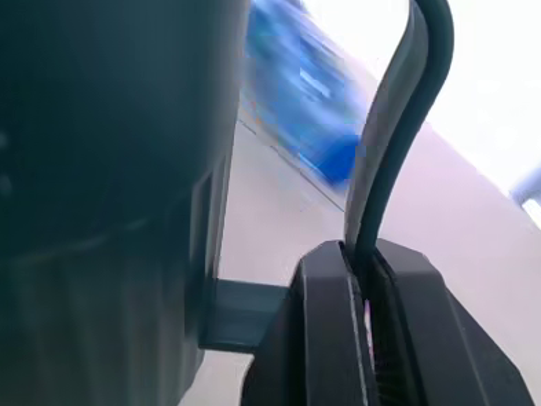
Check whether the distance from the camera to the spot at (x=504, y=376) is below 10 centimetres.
yes
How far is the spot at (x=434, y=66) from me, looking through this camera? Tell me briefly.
Maybe 6.5 centimetres.
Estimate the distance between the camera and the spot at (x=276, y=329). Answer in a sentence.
Its depth is about 7.1 centimetres.
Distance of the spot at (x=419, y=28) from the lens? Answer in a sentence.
It's roughly 6.6 centimetres from the lens.
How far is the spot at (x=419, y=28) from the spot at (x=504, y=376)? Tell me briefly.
Around 4.3 centimetres, point to point.
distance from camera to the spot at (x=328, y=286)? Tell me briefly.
Around 7.5 centimetres.
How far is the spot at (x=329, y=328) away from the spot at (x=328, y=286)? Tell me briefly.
Looks like 0.9 centimetres.
